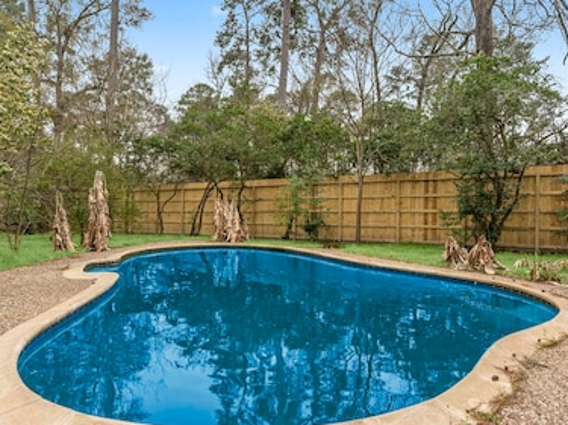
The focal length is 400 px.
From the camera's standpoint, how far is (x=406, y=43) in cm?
1259

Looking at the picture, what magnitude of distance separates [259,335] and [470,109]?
23.3 ft

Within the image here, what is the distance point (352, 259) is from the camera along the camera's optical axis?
891 centimetres

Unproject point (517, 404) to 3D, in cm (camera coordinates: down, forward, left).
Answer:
(123, 253, -150)

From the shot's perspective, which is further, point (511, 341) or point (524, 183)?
point (524, 183)

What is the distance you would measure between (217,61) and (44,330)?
17.5 meters

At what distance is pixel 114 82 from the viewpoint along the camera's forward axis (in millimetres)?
15258

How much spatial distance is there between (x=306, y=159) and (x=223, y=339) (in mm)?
9325

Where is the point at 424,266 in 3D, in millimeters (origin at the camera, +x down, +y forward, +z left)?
(1051, 7684, -2748)

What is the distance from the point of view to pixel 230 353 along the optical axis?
4.32 metres

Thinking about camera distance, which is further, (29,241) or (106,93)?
(106,93)

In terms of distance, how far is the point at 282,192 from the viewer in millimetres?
13365

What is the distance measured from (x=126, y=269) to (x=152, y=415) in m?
6.53

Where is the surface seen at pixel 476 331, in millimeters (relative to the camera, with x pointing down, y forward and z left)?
(1413, 4679, -2289)

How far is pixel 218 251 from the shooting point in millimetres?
11512

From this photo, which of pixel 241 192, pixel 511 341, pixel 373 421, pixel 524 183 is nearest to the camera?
pixel 373 421

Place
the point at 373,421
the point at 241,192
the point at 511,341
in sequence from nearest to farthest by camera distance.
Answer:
the point at 373,421, the point at 511,341, the point at 241,192

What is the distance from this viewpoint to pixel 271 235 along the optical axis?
1435 cm

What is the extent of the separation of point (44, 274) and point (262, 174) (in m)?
8.41

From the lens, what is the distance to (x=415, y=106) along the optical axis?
1610 cm

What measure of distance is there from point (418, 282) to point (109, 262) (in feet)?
21.1

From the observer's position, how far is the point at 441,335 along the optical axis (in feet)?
15.3

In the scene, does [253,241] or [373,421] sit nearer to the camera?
[373,421]
